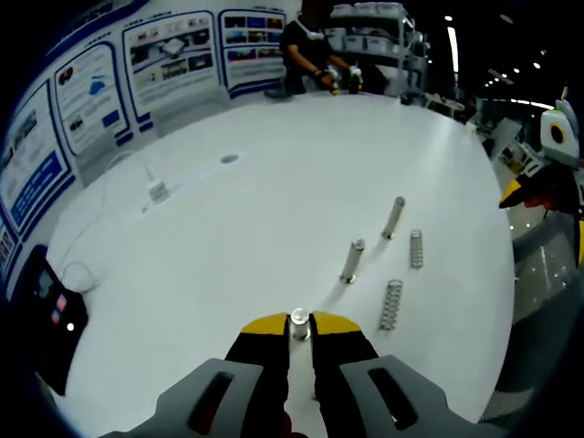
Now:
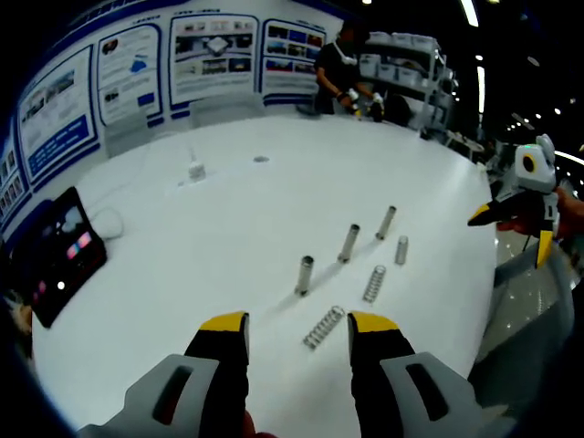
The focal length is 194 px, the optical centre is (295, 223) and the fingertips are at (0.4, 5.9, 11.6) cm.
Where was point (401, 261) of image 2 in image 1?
[418, 263]
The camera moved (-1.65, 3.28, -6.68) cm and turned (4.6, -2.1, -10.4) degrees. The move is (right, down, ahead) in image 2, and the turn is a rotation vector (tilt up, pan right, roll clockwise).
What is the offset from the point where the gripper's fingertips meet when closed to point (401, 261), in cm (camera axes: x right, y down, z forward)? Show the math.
Match in image 1: (418, 263)
Lens distortion: too large to triangulate
Depth ≈ 24.4 cm
Right of the camera ≈ 15.3 cm
Down from the camera ≈ 5.4 cm
Offset = (right, down, depth) − fingertips = (15.3, 5.4, 24.4) − (0.4, 5.9, 11.6) = (14.9, -0.5, 12.8) cm
Would the fingertips close on that exact spot? no
